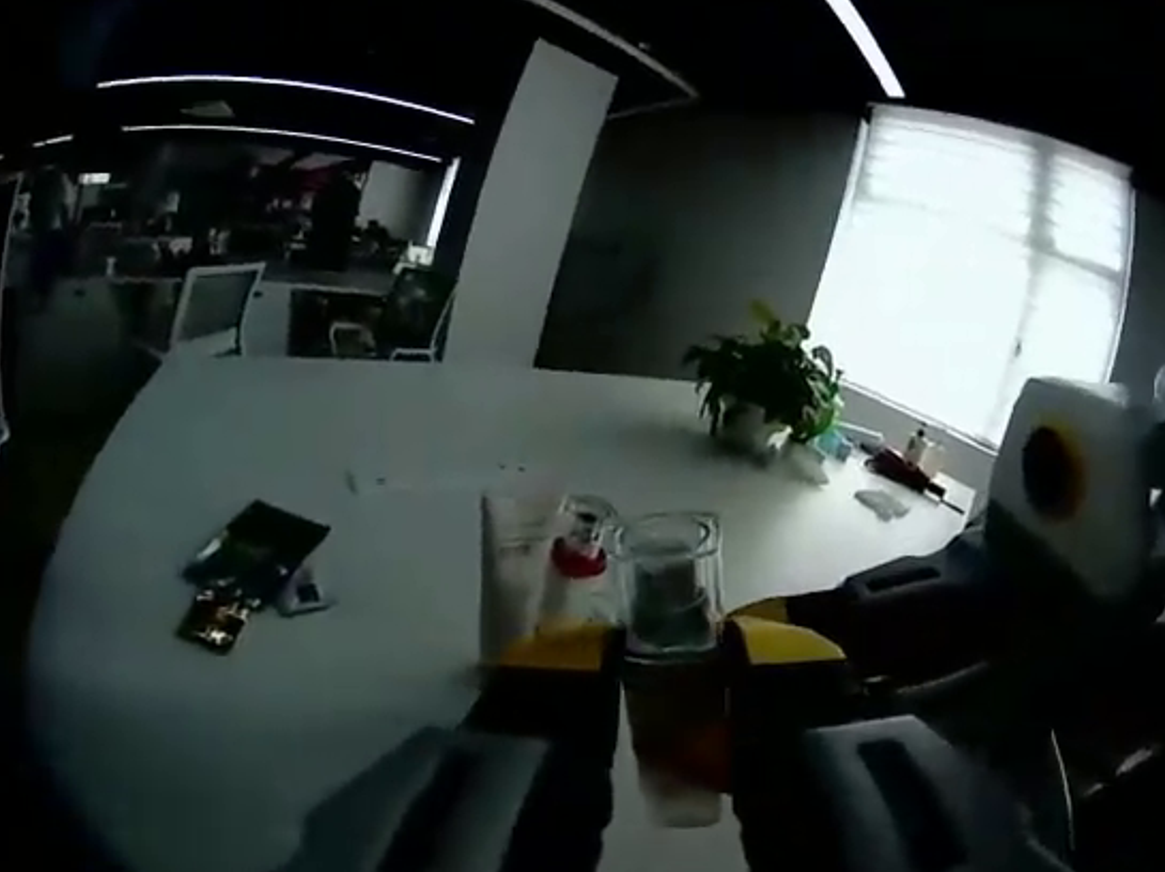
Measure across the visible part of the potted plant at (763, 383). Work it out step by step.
True span ≈ 33.5 cm
Endpoints: (730, 335), (804, 443)
Span in pixels = √((804 - 730)² + (443 - 335)²) = 131 px
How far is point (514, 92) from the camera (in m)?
2.27
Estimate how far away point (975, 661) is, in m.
0.09
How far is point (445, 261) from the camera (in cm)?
274.6
